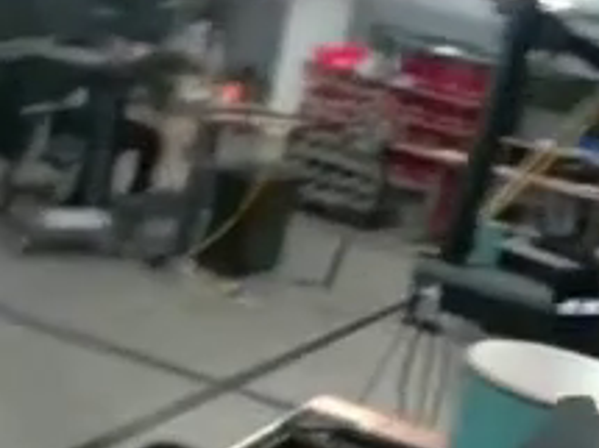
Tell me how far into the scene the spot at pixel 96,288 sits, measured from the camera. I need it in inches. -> Roughly 150.7 inches
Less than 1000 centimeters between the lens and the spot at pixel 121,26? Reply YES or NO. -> YES
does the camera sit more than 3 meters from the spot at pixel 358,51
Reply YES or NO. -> YES
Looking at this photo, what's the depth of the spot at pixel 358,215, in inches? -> Roughly 204.7 inches
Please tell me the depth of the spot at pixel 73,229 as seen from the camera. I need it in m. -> Roughly 4.561 meters
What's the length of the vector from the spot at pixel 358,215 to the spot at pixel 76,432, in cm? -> Roughly 280.6 centimeters
